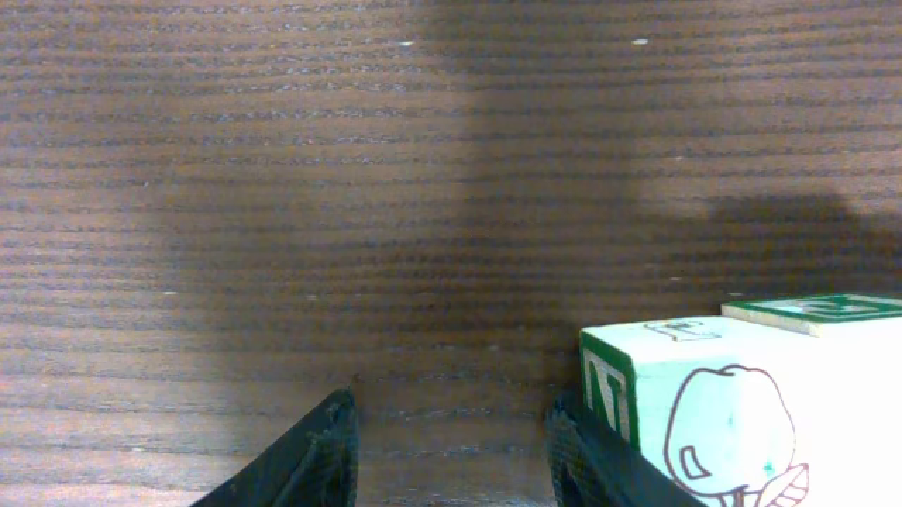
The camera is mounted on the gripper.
the block at 832,316 offset from gripper (L/R) ... Right 67mm
the block at 832,316 z distance from camera ... 79mm
wrist frame vert delta from the gripper axis to the block at 832,316 ... Up 28mm
